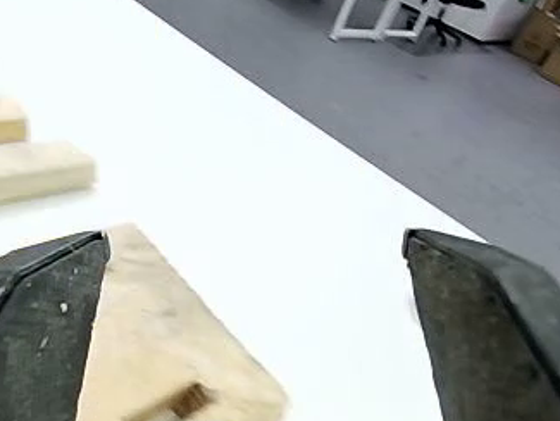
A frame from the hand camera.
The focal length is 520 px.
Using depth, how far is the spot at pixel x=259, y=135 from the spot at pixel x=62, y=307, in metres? Around 0.418 metres, point to point.
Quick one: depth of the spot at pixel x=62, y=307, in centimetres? Maybe 8.2 centimetres.
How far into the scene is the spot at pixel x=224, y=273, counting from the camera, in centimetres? It's roughly 32.6 centimetres from the lens.
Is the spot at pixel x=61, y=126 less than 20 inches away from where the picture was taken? Yes.
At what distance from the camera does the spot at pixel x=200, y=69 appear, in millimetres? 570 millimetres.
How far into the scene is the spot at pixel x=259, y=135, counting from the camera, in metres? Depth: 0.491 metres.
